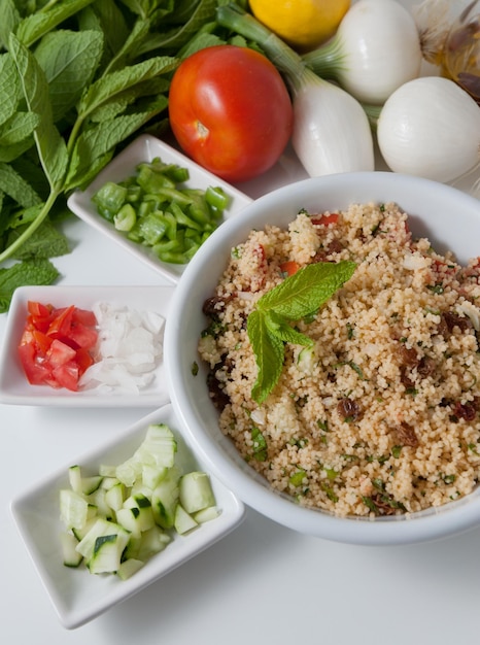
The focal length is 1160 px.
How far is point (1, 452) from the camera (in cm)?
66.7
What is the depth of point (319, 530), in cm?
55.3
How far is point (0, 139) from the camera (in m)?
0.706
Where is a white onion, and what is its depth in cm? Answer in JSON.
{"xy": [330, 129], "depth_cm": 71.8}
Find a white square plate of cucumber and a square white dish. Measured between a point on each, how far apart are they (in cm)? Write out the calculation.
White square plate of cucumber: pixel (106, 514), depth ~ 61.8 cm
Square white dish: pixel (109, 588), depth ~ 59.0 cm
Offset across the image ~ 3.3 cm
Depth offset = 61.8 - 59.0 = 2.8 cm
Distance = sqrt(offset across the image**2 + depth offset**2) = sqrt(3.3**2 + 2.8**2) = 4.3 cm
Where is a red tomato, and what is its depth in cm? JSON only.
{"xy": [231, 111], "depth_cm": 70.4}
